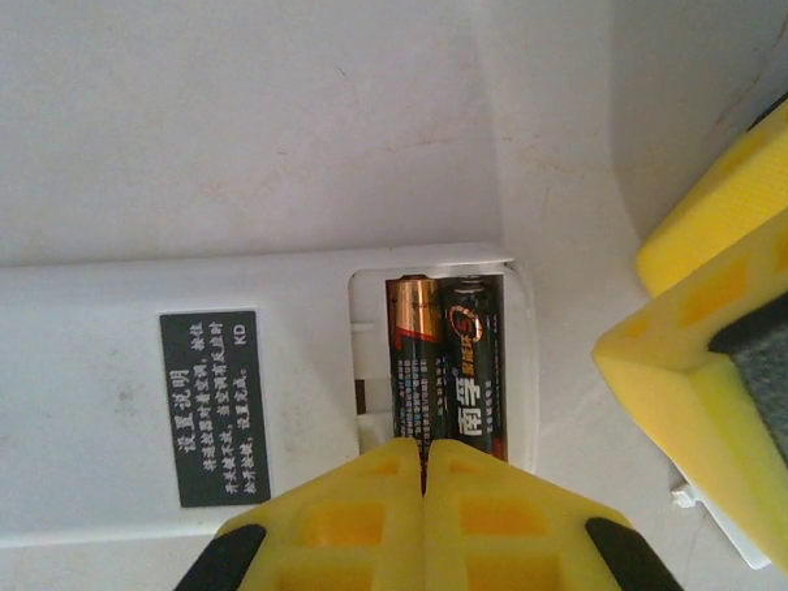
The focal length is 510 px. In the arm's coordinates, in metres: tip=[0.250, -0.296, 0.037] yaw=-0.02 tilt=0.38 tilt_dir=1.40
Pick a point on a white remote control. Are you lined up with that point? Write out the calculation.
White remote control: at (117, 358)
Spot straight below the gripper: (420, 427)
Offset right in the picture ~ -0.054 m
Offset up in the picture ~ 0.021 m
Picture right, in the arm's axes = (cos(yaw), sin(yaw)) = (cos(-0.02), sin(-0.02)) = (1.000, -0.020)
Picture up, in the arm's axes = (-sin(yaw), cos(yaw)) = (0.020, 1.000)
Move = offset right * picture right + offset up * picture up = -0.054 * (1.000, -0.020) + 0.021 * (0.020, 1.000) = (-0.054, 0.022) m
New position = tip + move = (0.250, -0.296) + (-0.054, 0.022) = (0.196, -0.274) m
Distance to move = sqrt((-0.054)**2 + 0.022**2) = 0.058 m
Lined up (within 0.02 m)? 0.058 >= 0.02, so no
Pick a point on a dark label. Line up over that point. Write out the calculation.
Dark label: at (216, 406)
Spot straight below the gripper: (420, 427)
Offset right in the picture ~ -0.037 m
Offset up in the picture ~ 0.011 m
Picture right, in the arm's axes = (cos(yaw), sin(yaw)) = (cos(-0.02), sin(-0.02)) = (1.000, -0.020)
Picture up, in the arm's axes = (-sin(yaw), cos(yaw)) = (0.020, 1.000)
Move = offset right * picture right + offset up * picture up = -0.037 * (1.000, -0.020) + 0.011 * (0.020, 1.000) = (-0.037, 0.012) m
New position = tip + move = (0.250, -0.296) + (-0.037, 0.012) = (0.213, -0.284) m
Distance to move = sqrt((-0.037)**2 + 0.012**2) = 0.039 m
Lined up before the move (within 0.02 m)? 0.039 >= 0.02, so no
